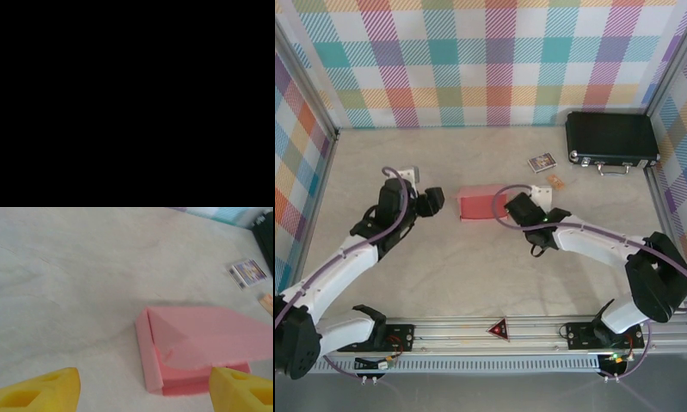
1. Can you tell how far the spot at (42, 331) is from the camera? (Unit: mm)
around 260 millimeters
2. Please report the distance between the lens and the paper box seen at (197, 342). (Unit: mm)
around 185 millimeters
3. How far does the camera sit from the spot at (93, 300)? (Unit: mm)
around 304 millimeters
4. Report the depth value at the spot at (261, 350). (Unit: mm)
around 185 millimeters
5. Give me the depth of the spot at (96, 406). (Unit: mm)
around 242 millimeters
